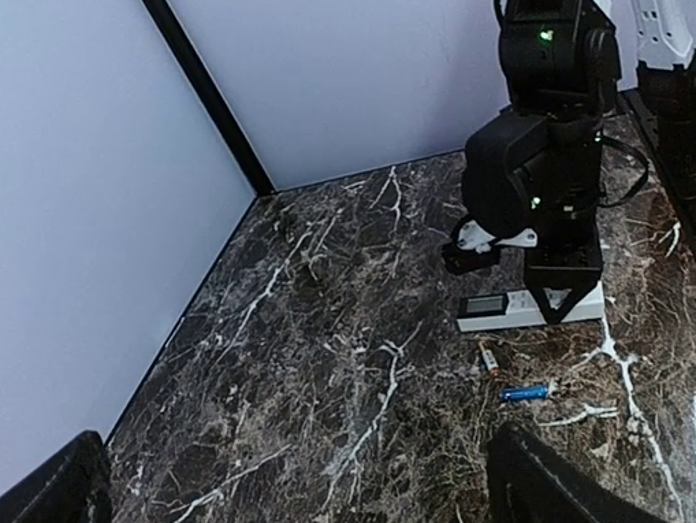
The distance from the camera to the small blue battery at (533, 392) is 0.353 metres.
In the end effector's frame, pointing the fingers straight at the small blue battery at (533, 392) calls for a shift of 0.211 metres to the right and 0.202 metres down.
